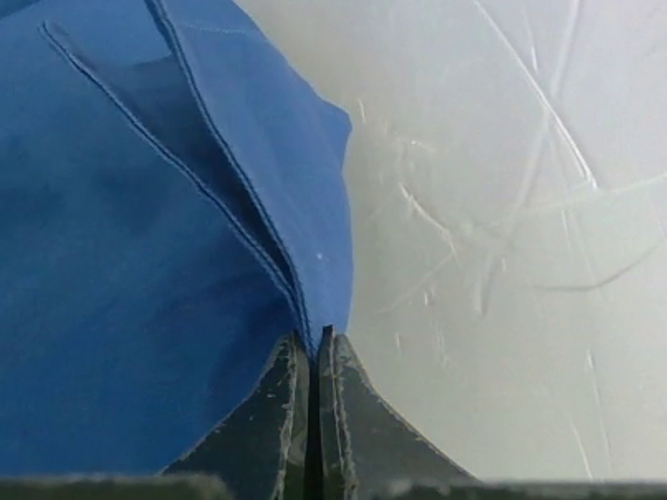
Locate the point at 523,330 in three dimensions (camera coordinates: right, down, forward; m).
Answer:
(0.089, 0.038, 0.335)

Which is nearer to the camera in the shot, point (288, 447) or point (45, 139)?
point (288, 447)

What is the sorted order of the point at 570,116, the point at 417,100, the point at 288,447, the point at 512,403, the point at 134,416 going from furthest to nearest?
the point at 417,100 > the point at 512,403 > the point at 570,116 > the point at 134,416 > the point at 288,447

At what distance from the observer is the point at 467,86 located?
351 millimetres

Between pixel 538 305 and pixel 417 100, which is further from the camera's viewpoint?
pixel 417 100

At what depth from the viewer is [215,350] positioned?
250 mm

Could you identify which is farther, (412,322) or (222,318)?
(412,322)

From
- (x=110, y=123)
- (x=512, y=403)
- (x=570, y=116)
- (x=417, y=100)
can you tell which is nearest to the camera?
(x=110, y=123)

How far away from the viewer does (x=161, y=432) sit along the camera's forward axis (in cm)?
24.4

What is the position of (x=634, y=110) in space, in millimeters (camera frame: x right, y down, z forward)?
(124, -58, 297)

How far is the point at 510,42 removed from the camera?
1.097 ft

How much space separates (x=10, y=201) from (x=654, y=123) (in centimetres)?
25.7

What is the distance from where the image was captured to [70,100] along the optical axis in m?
0.28

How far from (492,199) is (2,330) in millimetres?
221

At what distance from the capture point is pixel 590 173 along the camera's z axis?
311mm

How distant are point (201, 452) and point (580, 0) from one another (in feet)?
0.95

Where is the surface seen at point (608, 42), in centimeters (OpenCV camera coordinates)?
(11.6, -8.7, 30.4)

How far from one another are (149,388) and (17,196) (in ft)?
0.30

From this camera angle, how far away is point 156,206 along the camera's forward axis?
26.6 cm

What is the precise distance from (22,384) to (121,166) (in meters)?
0.09

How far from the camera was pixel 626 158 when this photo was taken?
0.986 feet

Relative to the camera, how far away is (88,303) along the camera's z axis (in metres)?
0.26
